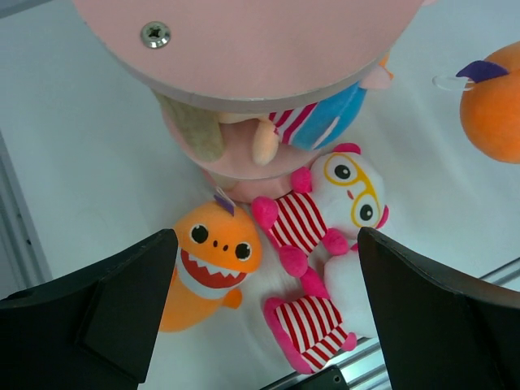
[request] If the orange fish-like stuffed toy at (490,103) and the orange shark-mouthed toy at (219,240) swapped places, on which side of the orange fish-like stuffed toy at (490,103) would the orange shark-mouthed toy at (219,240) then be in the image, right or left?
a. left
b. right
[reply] b
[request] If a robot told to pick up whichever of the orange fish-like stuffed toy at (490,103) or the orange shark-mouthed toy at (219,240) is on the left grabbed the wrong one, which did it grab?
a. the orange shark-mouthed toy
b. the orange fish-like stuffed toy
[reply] b
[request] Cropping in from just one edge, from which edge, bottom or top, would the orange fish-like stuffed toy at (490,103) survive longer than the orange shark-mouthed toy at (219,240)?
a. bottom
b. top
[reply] a
